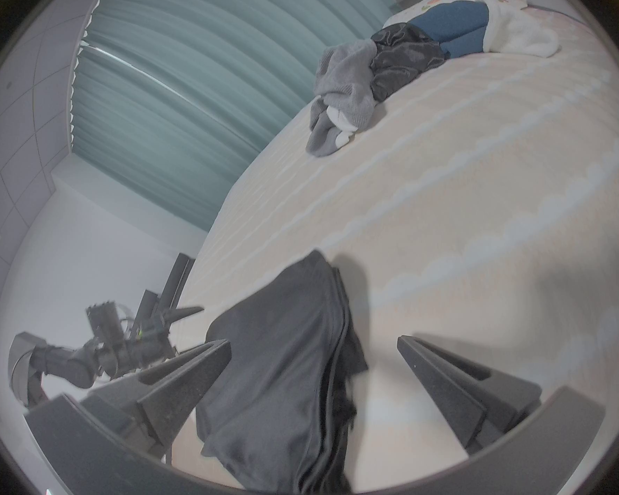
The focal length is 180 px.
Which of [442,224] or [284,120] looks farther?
[284,120]

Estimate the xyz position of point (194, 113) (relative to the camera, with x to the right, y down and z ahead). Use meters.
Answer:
(-0.984, -1.153, 1.175)

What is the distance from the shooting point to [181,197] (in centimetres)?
194.9

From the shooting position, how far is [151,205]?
6.388ft

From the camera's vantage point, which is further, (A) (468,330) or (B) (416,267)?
(B) (416,267)

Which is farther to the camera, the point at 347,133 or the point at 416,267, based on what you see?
the point at 347,133

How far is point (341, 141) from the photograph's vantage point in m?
0.27

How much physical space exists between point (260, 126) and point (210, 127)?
1.504 feet

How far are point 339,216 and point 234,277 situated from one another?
267 mm

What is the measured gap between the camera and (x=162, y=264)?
7.019 feet

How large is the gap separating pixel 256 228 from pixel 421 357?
37.3 centimetres

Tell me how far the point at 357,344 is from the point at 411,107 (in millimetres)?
291

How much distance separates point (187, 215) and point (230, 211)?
190.1cm

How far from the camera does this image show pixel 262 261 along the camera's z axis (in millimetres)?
290

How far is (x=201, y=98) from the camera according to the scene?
1.08 metres

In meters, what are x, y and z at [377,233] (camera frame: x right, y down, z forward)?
(0.058, -0.012, 0.149)

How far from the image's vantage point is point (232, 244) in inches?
19.16

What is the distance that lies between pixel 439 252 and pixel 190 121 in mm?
1949

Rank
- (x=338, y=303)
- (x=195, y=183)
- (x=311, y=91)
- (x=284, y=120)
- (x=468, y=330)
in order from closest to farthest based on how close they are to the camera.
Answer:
(x=468, y=330)
(x=338, y=303)
(x=311, y=91)
(x=284, y=120)
(x=195, y=183)

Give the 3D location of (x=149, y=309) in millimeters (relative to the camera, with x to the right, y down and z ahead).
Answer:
(-1900, 726, 1629)

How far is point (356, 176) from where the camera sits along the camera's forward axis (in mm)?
208

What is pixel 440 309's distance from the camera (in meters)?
0.09

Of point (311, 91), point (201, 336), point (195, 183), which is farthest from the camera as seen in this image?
point (195, 183)
